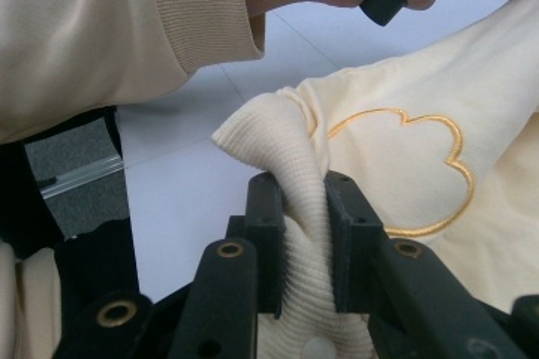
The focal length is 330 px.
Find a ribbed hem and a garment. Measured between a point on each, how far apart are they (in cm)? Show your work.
Ribbed hem: at (213, 35), depth ≈ 20.9 cm
Garment: at (59, 59), depth ≈ 20.6 cm
Offset in the image plane ≈ 9.9 cm
Depth offset = 20.9 − 20.6 = 0.3 cm
Straight-line distance = √(offset in the image plane² + depth offset²) = √(9.9² + 0.3²) = 9.9 cm
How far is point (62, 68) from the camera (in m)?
0.21
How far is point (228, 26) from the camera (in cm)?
20.5
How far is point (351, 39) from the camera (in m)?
0.33
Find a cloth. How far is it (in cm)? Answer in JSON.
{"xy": [448, 123], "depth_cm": 12.9}
